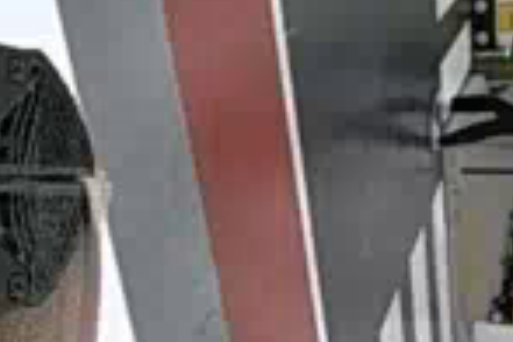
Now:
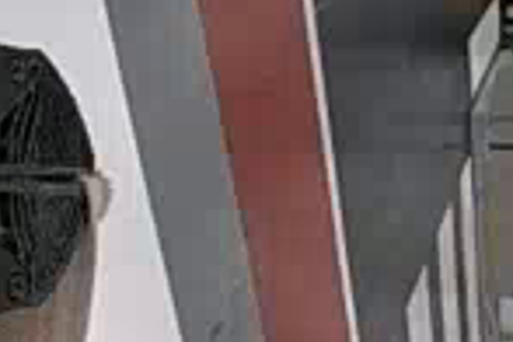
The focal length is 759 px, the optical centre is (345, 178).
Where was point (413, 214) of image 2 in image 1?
[385, 239]
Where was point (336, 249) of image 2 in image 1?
[308, 274]
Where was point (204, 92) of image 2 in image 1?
[173, 117]
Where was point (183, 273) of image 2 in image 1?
[151, 301]
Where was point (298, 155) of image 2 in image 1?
[269, 180]
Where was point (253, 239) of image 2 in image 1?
[223, 264]
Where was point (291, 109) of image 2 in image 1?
[262, 134]
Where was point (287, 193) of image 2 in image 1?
[258, 218]
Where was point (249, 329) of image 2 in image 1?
out of view
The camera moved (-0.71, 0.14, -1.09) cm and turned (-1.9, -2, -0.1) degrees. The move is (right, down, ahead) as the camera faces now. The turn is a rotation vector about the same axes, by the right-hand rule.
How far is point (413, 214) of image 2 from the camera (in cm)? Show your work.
In image 1: (385, 239)
Lens distortion: small
Corrected for the turn = (385, 239) rotated by (1.9, 2, 0.1) degrees = (411, 214)
Parallax in x = 411 - 413 = -2 px, too small to triangulate
Depth by eye ≈ 500.4 cm
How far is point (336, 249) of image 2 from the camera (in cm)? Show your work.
In image 1: (308, 274)
Lens distortion: small
Corrected for the turn = (308, 274) rotated by (1.9, 2, 0.1) degrees = (334, 248)
Parallax in x = 334 - 336 = -2 px, too small to triangulate
Depth by eye ≈ 362.1 cm
